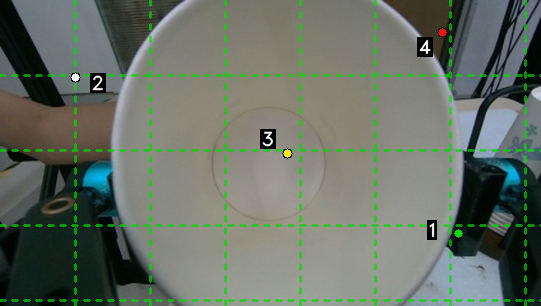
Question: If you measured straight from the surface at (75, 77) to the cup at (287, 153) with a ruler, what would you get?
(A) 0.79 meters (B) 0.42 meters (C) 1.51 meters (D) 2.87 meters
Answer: (D) 2.87 meters

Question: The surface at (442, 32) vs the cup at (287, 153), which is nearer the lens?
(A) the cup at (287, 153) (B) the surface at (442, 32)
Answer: (A) the cup at (287, 153)

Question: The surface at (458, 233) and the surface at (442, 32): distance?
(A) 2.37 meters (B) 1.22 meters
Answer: (A) 2.37 meters

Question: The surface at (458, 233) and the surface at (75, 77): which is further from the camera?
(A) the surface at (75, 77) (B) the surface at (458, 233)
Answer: (A) the surface at (75, 77)

